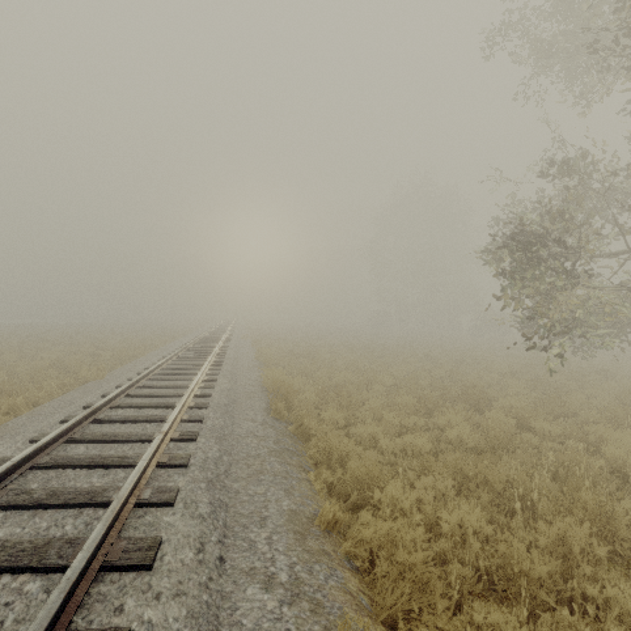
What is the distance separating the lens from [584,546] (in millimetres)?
4540

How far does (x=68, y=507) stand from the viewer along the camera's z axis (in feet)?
13.9

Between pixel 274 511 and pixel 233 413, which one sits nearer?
pixel 274 511

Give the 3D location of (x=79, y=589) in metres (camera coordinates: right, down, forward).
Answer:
(-1.71, 1.96, 2.96)

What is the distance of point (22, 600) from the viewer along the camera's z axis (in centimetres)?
293

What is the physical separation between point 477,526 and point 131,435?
5.01m

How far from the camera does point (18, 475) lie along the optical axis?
189 inches

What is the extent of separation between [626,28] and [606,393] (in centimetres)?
1046

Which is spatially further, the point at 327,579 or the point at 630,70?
the point at 630,70

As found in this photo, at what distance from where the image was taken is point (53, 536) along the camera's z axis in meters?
3.74

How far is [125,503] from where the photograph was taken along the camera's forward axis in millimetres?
4058

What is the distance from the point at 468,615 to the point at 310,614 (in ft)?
4.69

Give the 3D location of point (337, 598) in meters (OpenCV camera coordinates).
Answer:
(0.15, 2.31, 3.56)

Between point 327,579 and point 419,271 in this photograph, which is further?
point 419,271

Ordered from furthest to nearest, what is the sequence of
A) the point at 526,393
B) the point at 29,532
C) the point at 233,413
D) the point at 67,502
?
the point at 526,393
the point at 233,413
the point at 67,502
the point at 29,532

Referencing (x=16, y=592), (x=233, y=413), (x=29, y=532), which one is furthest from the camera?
(x=233, y=413)

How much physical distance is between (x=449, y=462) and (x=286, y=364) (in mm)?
11617

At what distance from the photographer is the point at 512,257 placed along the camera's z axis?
37.5ft

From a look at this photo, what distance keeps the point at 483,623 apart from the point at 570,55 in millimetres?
16620

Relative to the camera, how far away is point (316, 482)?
596 cm

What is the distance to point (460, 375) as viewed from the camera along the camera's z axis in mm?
15799

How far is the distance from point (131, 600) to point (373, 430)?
5979mm

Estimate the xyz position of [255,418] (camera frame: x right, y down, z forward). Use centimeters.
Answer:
(-128, 213, 876)
